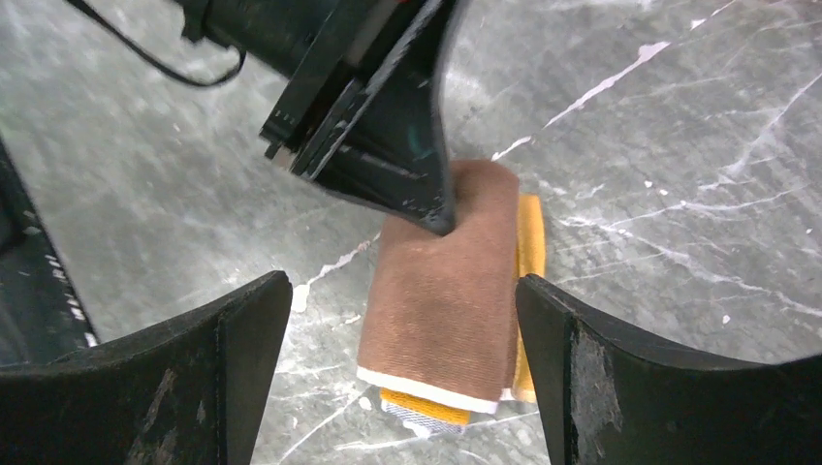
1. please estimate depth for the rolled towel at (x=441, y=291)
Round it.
21 centimetres
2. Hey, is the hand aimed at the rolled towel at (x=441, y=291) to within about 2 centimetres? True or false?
false
